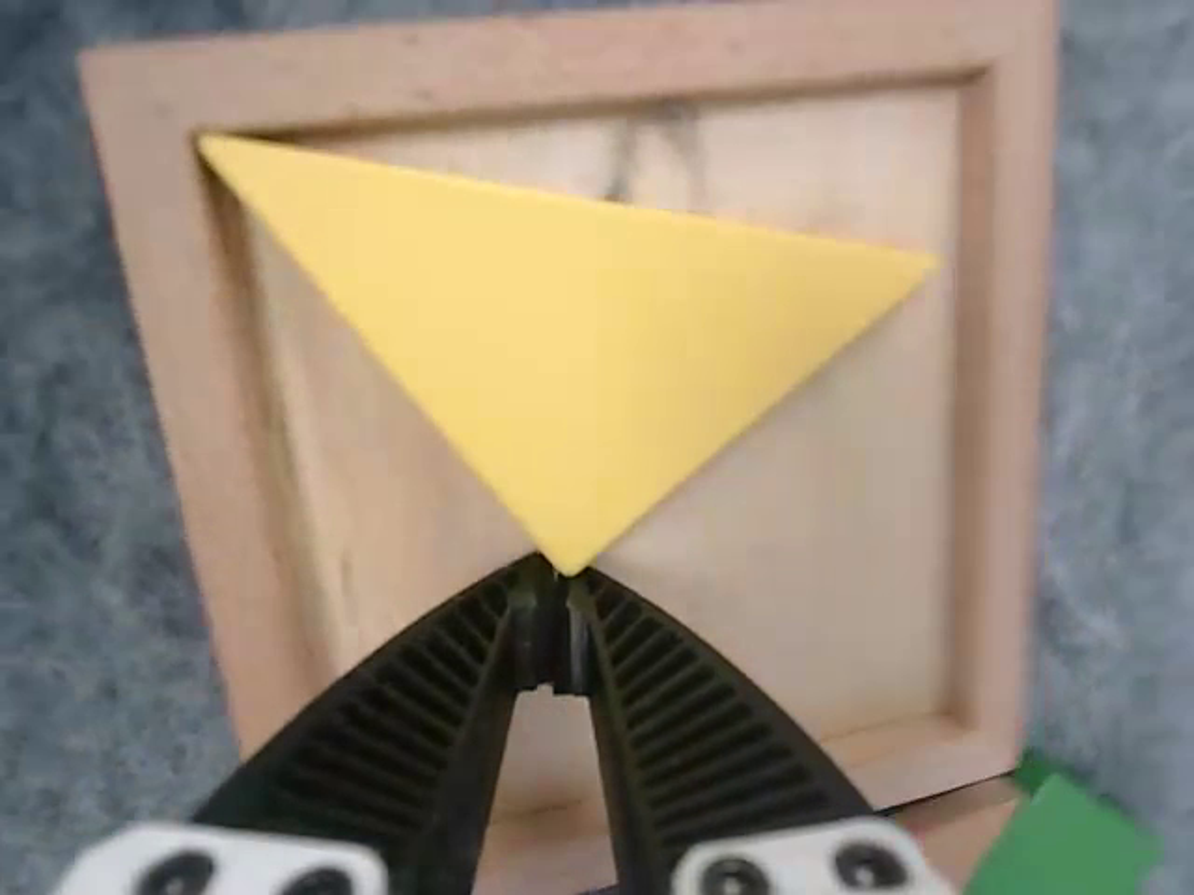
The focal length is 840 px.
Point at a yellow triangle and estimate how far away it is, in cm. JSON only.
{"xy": [562, 357], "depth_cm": 11.4}
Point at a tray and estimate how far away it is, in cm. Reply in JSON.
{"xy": [159, 392], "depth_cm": 10.5}
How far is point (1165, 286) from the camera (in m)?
0.144
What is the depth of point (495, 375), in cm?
11.2
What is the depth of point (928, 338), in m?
0.133
